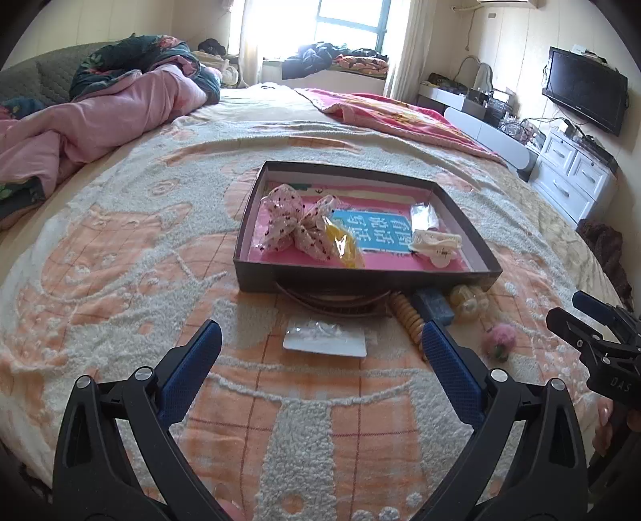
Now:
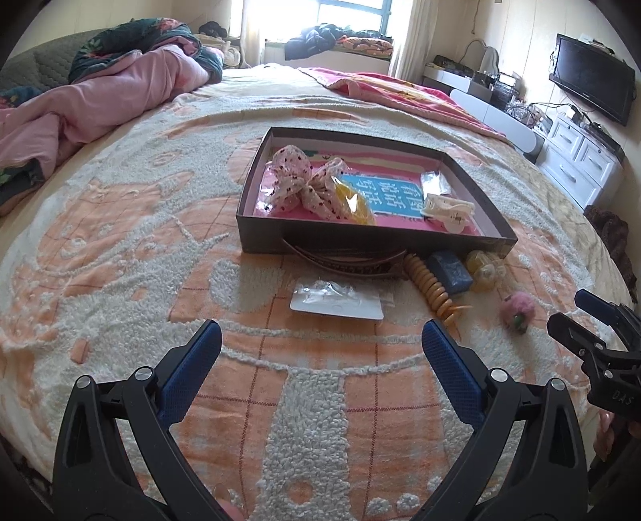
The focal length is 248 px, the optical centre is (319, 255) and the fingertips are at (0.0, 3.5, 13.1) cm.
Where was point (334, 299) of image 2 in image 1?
[323, 338]
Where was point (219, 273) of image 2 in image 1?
[219, 312]
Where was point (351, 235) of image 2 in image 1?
[339, 277]
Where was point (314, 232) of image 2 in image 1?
[305, 275]
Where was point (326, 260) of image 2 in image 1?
[316, 301]
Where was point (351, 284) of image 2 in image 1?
[338, 324]
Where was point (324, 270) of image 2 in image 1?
[314, 311]
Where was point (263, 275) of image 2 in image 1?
[258, 314]
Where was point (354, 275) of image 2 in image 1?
[341, 315]
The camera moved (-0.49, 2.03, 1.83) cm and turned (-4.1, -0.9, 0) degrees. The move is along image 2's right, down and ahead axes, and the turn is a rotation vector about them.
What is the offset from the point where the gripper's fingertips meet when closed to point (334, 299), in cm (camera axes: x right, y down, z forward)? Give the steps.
Match in image 1: (323, 338)
Lens distortion: too large to triangulate
Depth ≈ 17.1 cm
Right of the camera = (x − centre x) × depth / focal length = (334 − 319) × 17.1 / 248 = 1.0 cm
Down from the camera = (y − centre y) × depth / focal length = (299 − 255) × 17.1 / 248 = 3.0 cm
From the fingertips = (right, down, depth) − fingertips = (1.0, 3.0, 17.1) − (0.0, 3.5, 13.1) = (1.0, -0.5, 4.0) cm
Between the fingers? no
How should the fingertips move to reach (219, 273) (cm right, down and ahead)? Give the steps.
Match in image 1: (219, 312)
Lens distortion: too large to triangulate
Depth ≈ 18.6 cm
Right of the camera ≈ -8.0 cm
Down from the camera ≈ 1.4 cm
From the fingertips = (right, down, depth) − fingertips = (-8.0, 1.4, 18.6) − (0.0, 3.5, 13.1) = (-8.0, -2.1, 5.5) cm
Between the fingers? no
